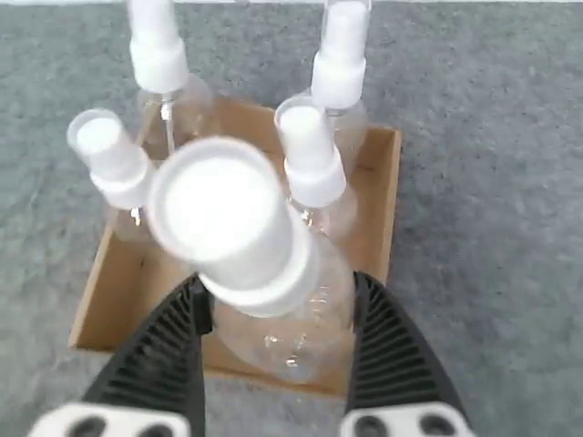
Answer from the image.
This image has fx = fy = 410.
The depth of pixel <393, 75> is 0.354 m.
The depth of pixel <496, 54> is 0.361 m.
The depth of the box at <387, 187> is 0.275 m.
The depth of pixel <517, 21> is 0.374 m.
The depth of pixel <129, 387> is 0.086 m.
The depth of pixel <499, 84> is 0.348 m.
